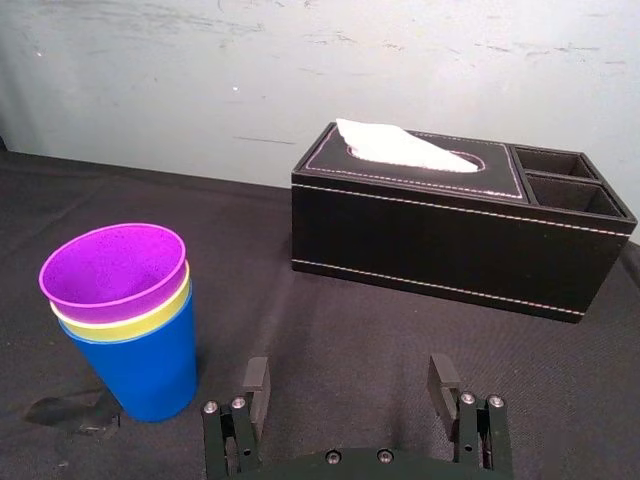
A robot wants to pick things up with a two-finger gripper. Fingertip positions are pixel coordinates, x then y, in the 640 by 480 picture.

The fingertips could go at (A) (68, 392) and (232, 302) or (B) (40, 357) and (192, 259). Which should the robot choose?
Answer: B

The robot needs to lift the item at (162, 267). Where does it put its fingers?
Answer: [[36, 336], [211, 277]]

